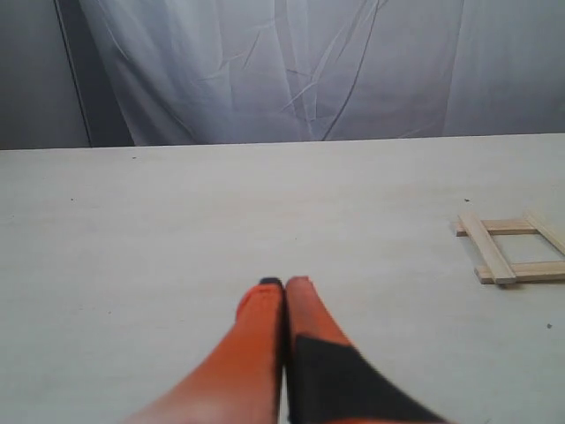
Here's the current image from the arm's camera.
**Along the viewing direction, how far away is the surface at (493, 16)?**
74.9 centimeters

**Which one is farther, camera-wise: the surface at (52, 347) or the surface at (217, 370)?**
the surface at (52, 347)

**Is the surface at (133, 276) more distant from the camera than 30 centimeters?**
yes

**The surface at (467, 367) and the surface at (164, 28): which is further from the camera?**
the surface at (164, 28)

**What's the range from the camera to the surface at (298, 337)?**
8.5 centimeters

